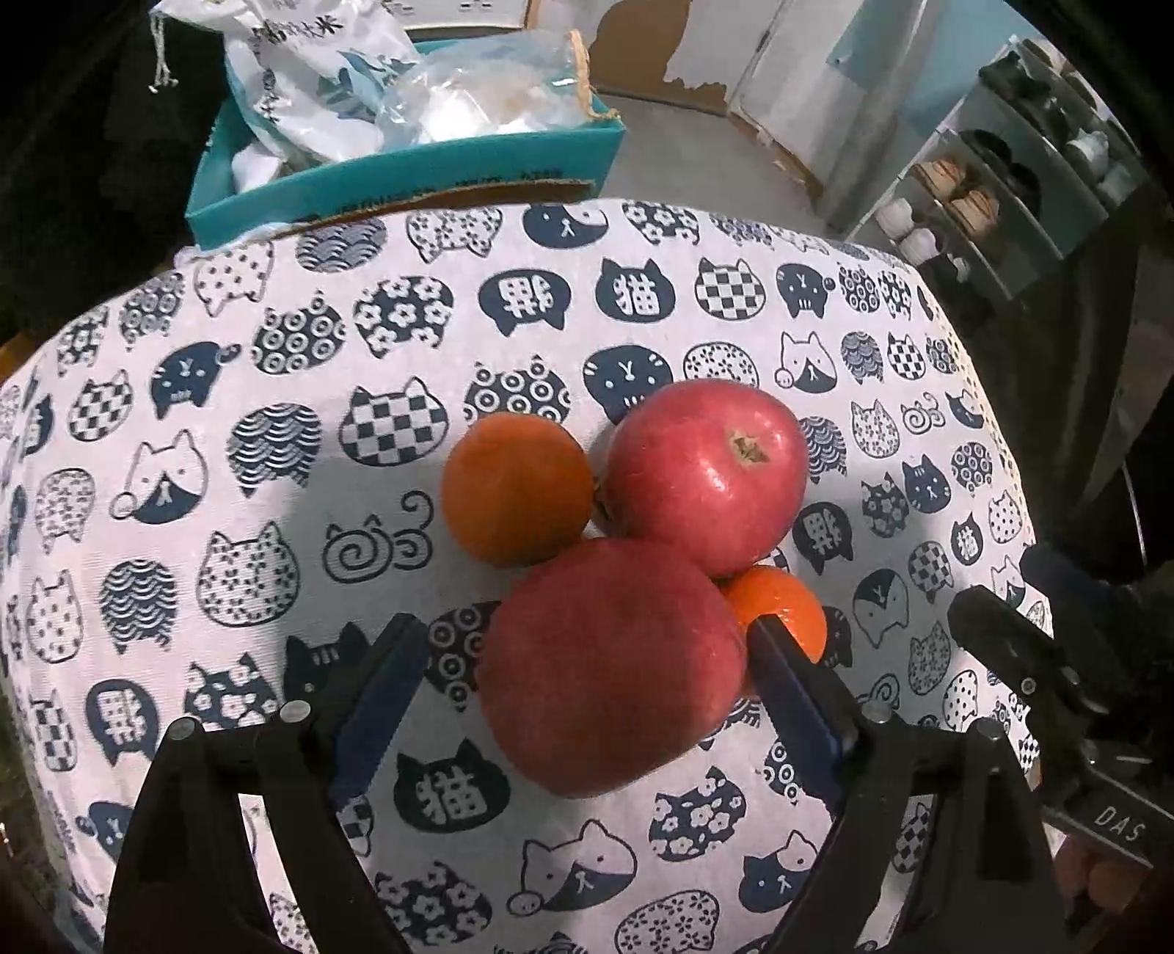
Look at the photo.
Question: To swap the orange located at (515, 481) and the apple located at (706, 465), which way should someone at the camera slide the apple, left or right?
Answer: Left.

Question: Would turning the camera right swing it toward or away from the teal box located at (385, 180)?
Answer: Away from.

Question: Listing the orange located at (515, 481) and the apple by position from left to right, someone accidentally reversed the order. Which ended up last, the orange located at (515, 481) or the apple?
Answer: The orange.

